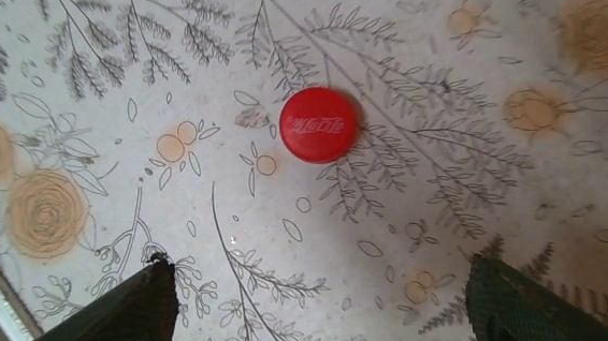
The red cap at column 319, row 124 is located 8 centimetres from the end effector's fingertips.
